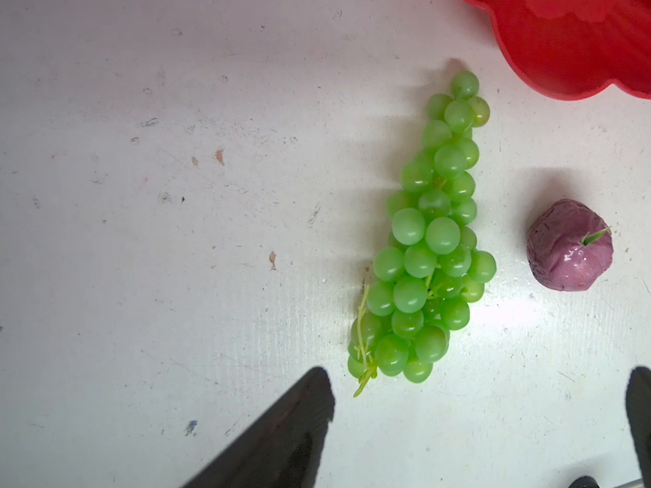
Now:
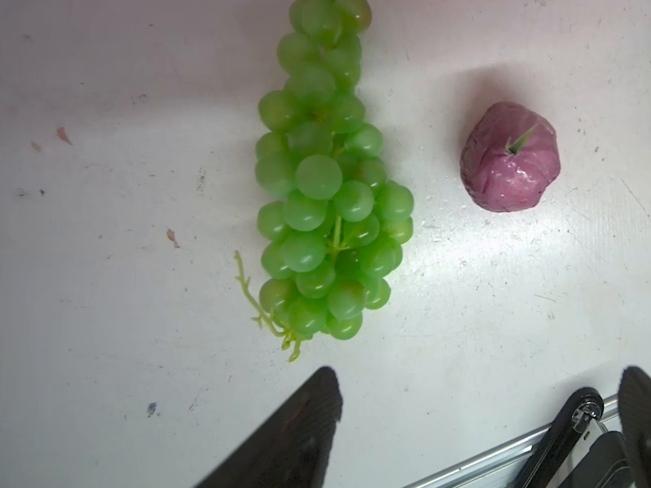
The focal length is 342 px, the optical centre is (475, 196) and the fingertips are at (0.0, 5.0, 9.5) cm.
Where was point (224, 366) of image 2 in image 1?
[273, 393]
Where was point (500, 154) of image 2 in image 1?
[574, 243]
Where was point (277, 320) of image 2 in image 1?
[367, 353]
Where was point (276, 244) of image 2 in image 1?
[386, 283]
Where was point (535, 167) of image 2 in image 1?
[596, 258]
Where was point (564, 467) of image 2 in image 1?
out of view
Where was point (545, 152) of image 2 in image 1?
[606, 247]
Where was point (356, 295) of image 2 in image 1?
[440, 342]
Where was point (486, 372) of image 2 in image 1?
[502, 443]
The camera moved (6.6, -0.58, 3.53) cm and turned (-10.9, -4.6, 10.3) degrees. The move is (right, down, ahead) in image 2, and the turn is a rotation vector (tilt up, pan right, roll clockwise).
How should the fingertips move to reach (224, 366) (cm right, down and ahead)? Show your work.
Match in image 1: (273, 393)
Lens distortion: small
Without the rotation = (273, 393) rotated by (10.9, 4.6, -10.3) degrees = (352, 335)
Parallax in x = 352 − 224 = 128 px
Pixels from centre = 352 − 475 = -123 px
Depth = (focal length × move right − pixels from centre × move ahead) / parallax = (342 × 6.6 − (-123) × 3.53) / 128 = (2257.2 − (-434.19)) / 128 = 2691.39 / 128 = 21.0 cm
Right of the camera ≈ -15.5 cm
Down from the camera ≈ 9.8 cm
From the fingertips = (right, down, depth) − fingertips = (-15.5, 9.8, 21.0) − (0.0, 5.0, 9.5) = (-15.5, 4.8, 11.5) cm
Between the fingers? no
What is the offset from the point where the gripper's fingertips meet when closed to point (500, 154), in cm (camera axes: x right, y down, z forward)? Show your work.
Match in image 1: (574, 243)
Lens distortion: small
Without the rotation = (574, 243) rotated by (10.9, 4.6, -10.3) degrees = (605, 157)
Parallax in x = 605 − 500 = 105 px
Pixels from centre = 605 − 475 = 130 px
Depth = (focal length × move right − pixels from centre × move ahead) / parallax = (342 × 6.6 − 130 × 3.53) / 105 = (2257.2 − 458.9) / 105 = 1798.3 / 105 = 17.1 cm
Right of the camera ≈ 1.3 cm
Down from the camera ≈ -1.9 cm
From the fingertips = (right, down, depth) − fingertips = (1.3, -1.9, 17.1) − (0.0, 5.0, 9.5) = (1.3, -6.9, 7.6) cm
Between the fingers? no
